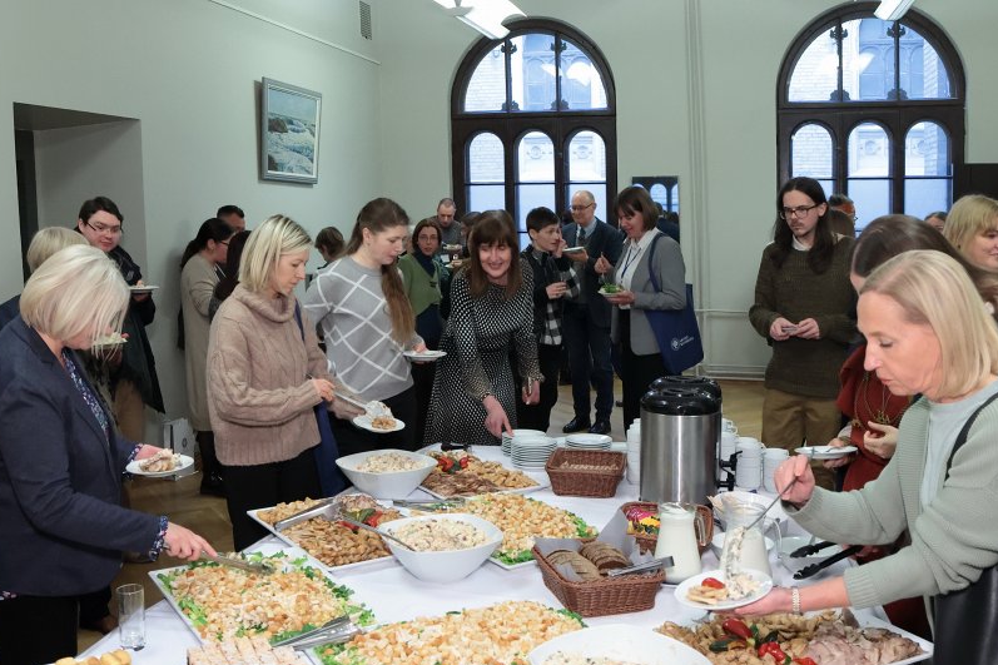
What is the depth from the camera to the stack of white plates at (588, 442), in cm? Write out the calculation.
Edges: (564, 440), (612, 441)
Physical span across the view ≈ 14.8 cm
Apparent span = √((612 - 564)² + (441 - 440)²) = 48 px
Focal length ≈ 1070 px
Distance = focal length × physical span / apparent span = 1070 × 14.8 / 48 = 329.9 cm
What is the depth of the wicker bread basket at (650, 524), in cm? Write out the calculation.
Edges: (620, 510), (713, 512)
Physical span across the view ≈ 20.4 cm
Apparent span = √((713 - 620)² + (512 - 510)²) = 93 px
Distance = focal length × physical span / apparent span = 1070 × 20.4 / 93 = 234.7 cm
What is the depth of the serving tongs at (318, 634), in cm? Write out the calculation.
Edges: (274, 646), (350, 616)
Physical span across the view ≈ 14.2 cm
Apparent span = √((350 - 274)² + (646 - 616)²) = 82 px
Distance = focal length × physical span / apparent span = 1070 × 14.2 / 82 = 185.3 cm
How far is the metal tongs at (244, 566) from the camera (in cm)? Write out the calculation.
Edges: (206, 558), (273, 571)
Physical span across the view ≈ 13.8 cm
Apparent span = √((273 - 206)² + (571 - 558)²) = 68 px
Distance = focal length × physical span / apparent span = 1070 × 13.8 / 68 = 217.1 cm
